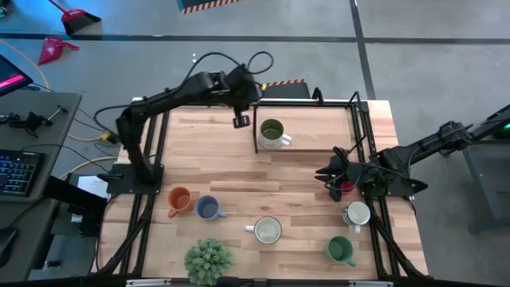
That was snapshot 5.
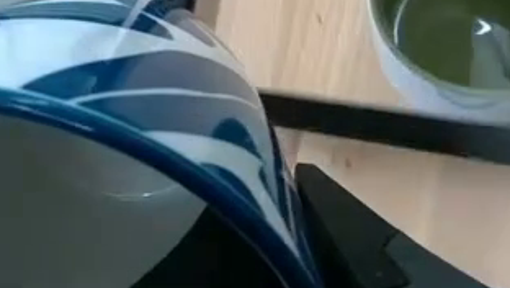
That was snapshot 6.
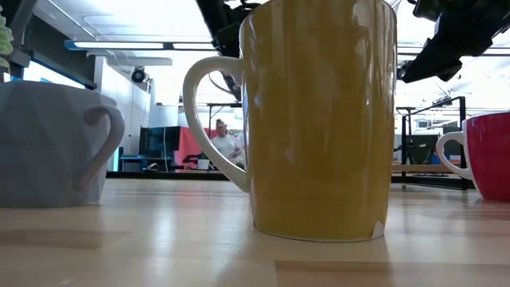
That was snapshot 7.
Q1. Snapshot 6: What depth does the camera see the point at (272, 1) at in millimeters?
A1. 321

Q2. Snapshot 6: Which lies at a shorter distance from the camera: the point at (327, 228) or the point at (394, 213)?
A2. point at (327, 228)

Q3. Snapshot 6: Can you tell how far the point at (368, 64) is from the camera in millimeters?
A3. 301

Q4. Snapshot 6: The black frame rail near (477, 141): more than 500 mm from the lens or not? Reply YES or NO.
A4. NO.

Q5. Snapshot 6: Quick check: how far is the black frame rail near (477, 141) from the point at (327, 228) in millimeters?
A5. 267

